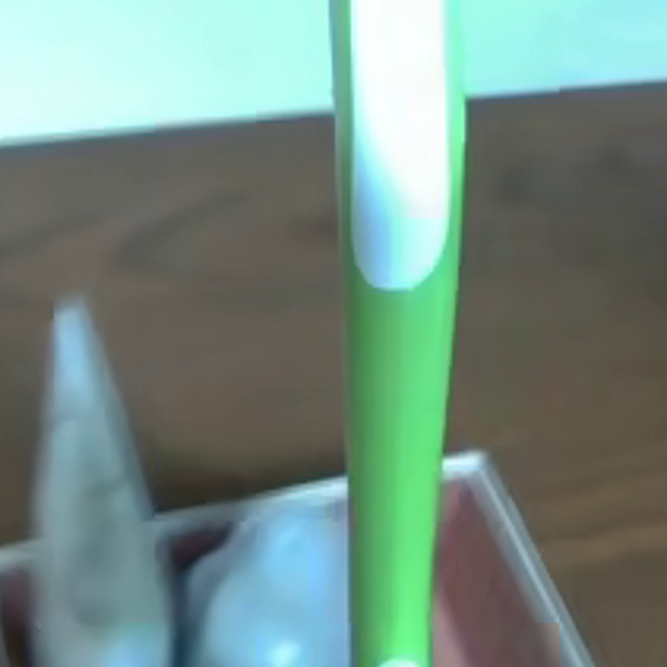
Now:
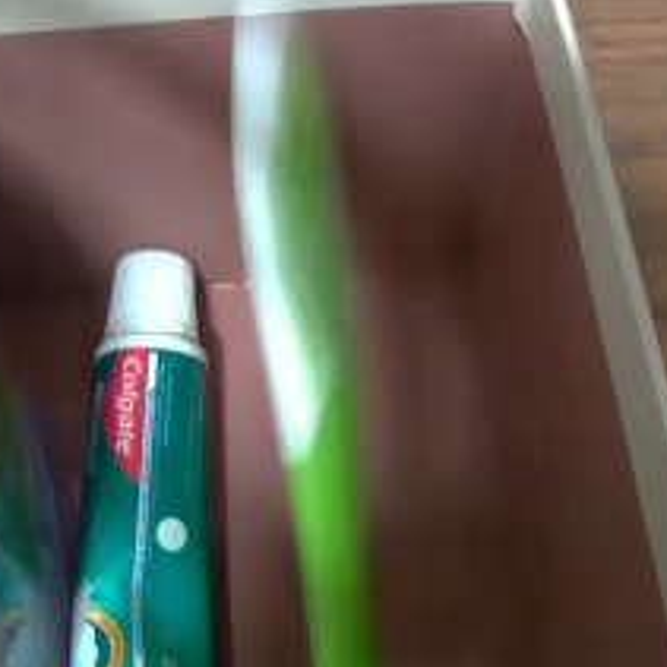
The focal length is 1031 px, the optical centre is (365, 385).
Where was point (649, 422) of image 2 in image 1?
[548, 618]
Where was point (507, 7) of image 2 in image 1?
[464, 482]
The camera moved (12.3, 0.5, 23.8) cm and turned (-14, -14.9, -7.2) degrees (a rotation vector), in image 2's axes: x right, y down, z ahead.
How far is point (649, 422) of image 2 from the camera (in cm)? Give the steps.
Match in image 1: (548, 618)
Lens distortion: small
With the camera's turn undone = (548, 618) rotated by (14, 14.9, 7.2) degrees = (818, 409)
Parallax in x = 818 - 649 = 169 px
Pixels from centre = 818 - 365 = 453 px
Depth = (focal length · move right - pixels from centre · move ahead) / parallax = (1031 · 12.3 - 453 · 23.8) / 169 = (12681.3 - 10781.4) / 169 = 1899.9 / 169 = 11.2 cm
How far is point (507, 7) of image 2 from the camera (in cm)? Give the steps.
Match in image 1: (464, 482)
Lens distortion: small
With the camera's turn undone = (464, 482) rotated by (14, 14.9, 7.2) degrees = (752, 256)
Parallax in y = 256 - 7 = 249 px
Pixels from centre = 256 - 385 = -129 px
Depth = (focal length · move down - pixels from centre · move ahead) / parallax = (1031 · 0.5 - (-129) · 23.8) / 249 = (515.5 - (-3070.2)) / 249 = 3585.7 / 249 = 14.4 cm
